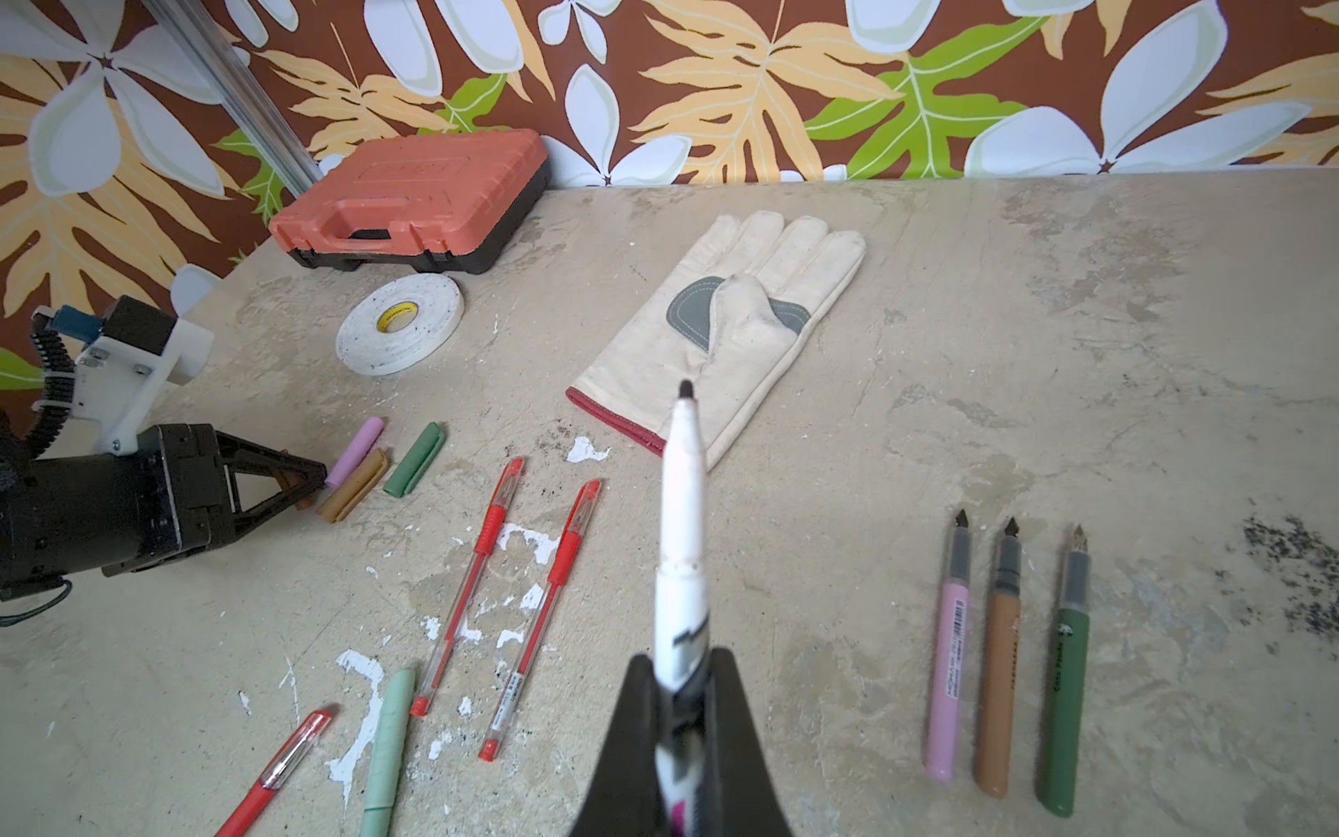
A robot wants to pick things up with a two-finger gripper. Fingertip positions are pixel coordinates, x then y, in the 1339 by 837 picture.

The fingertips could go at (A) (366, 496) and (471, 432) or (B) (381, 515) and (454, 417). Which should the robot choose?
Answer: B

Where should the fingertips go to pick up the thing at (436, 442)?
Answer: [[386, 509], [449, 422]]

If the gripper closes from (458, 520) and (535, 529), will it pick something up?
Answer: Yes

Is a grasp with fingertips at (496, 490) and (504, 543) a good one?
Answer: No

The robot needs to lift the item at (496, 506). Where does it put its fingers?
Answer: [[471, 530], [515, 536]]

